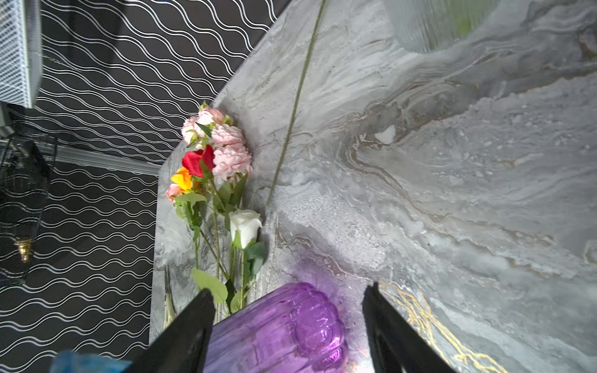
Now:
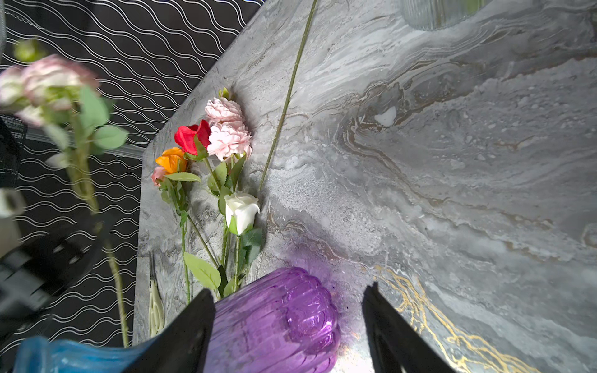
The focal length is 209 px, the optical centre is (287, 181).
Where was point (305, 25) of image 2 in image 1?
[307, 49]
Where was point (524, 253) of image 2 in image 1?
[527, 270]
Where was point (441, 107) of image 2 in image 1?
[438, 125]
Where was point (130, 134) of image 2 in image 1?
[147, 153]
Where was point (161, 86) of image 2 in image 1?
[176, 108]
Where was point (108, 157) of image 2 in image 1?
[127, 175]
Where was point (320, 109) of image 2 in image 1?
[323, 127]
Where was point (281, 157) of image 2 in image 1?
[288, 174]
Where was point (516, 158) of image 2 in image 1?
[514, 175]
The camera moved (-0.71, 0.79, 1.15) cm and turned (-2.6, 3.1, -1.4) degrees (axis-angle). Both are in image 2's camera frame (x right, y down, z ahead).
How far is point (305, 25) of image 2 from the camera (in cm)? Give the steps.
Same point in image 1: (307, 49)
Lens distortion: small, but non-square pixels can throw off triangulation
Depth by eye ≈ 31.2 cm
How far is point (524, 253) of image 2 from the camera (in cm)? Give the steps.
Same point in image 1: (527, 270)
Lens distortion: small
Corrected for the turn = (527, 270) rotated by (2.6, -3.1, 1.4) degrees = (497, 260)
Parallax in x = 497 - 524 = -27 px
Pixels from centre = 497 - 287 = 210 px
Depth = (focal length × move right - pixels from centre × move ahead) / parallax = (209 × (-0.71) - 210 × 1.15) / (-27) = (-148.39 - 241.5) / (-27) = -389.89 / (-27) = 14.4 cm
